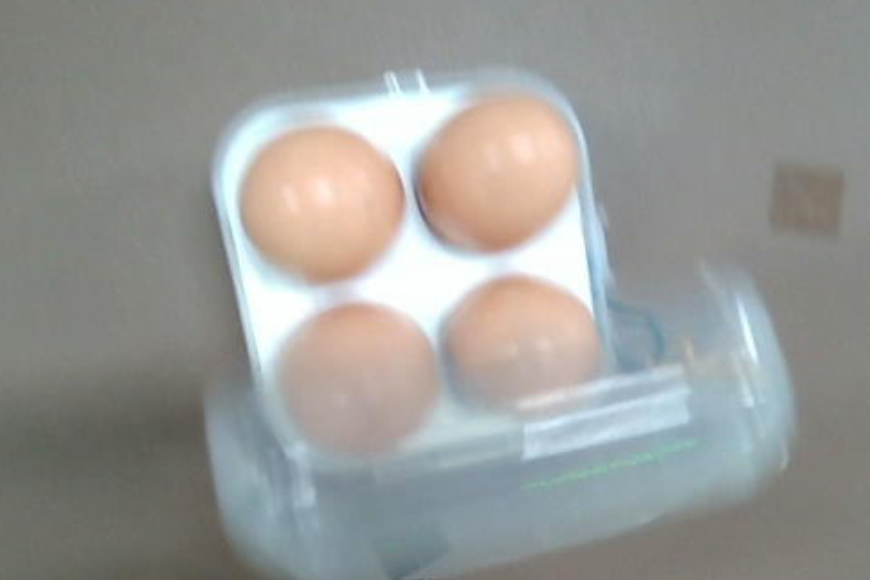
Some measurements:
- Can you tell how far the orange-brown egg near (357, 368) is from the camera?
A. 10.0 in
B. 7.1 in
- B.
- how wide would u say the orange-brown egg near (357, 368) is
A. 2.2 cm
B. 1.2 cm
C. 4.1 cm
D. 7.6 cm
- C.
